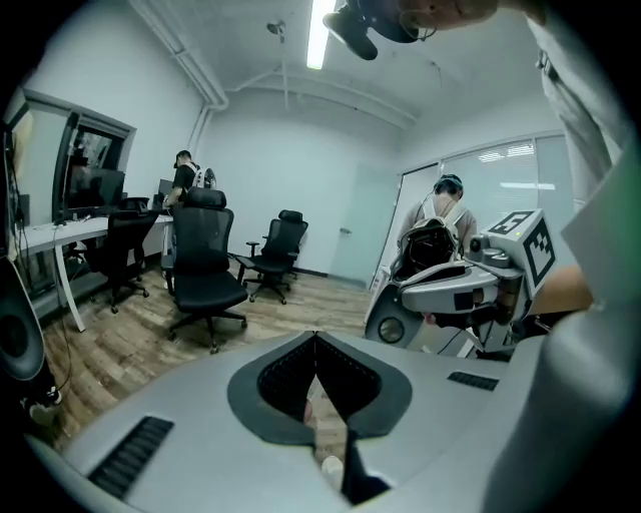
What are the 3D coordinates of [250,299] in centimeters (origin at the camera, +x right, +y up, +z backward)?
(-81.3, -49.4, -167.3)

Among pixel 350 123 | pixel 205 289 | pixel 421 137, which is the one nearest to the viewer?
pixel 205 289

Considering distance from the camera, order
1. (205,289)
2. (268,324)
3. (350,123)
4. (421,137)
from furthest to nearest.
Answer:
1. (350,123)
2. (421,137)
3. (268,324)
4. (205,289)

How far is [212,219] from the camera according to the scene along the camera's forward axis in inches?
45.16

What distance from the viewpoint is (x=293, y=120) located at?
88.89 inches

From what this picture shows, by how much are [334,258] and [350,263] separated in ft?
1.119

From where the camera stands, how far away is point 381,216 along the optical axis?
2.823m

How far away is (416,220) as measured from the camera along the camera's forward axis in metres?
0.875

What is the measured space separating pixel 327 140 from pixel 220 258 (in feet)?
8.940

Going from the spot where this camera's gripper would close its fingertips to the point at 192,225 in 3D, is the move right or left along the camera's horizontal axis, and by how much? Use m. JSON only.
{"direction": "left", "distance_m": 1.050}

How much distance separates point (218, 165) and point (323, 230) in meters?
2.365

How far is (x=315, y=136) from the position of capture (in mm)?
2395

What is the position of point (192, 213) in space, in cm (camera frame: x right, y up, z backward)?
(-104.6, 36.1, -101.1)

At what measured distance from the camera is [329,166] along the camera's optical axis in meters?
2.564

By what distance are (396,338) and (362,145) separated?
10.567 ft

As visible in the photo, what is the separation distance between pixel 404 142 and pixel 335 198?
1994mm

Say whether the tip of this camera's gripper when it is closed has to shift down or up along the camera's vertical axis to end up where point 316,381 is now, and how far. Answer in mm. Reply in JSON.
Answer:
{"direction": "down", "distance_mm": 855}

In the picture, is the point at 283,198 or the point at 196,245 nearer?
the point at 196,245

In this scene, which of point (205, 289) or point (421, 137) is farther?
point (421, 137)

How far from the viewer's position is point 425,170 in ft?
6.370

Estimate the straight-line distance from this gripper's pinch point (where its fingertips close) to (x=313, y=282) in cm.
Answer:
269.8

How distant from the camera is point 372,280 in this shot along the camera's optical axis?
3058 millimetres

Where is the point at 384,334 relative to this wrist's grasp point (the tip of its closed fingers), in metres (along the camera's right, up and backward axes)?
(0.422, -0.458, -0.790)

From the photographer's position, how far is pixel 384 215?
2822 mm

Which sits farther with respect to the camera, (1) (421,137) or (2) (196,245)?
(1) (421,137)

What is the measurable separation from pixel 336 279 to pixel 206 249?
93.48 inches

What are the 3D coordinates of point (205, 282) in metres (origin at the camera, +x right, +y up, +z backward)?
(-0.906, -0.196, -1.035)
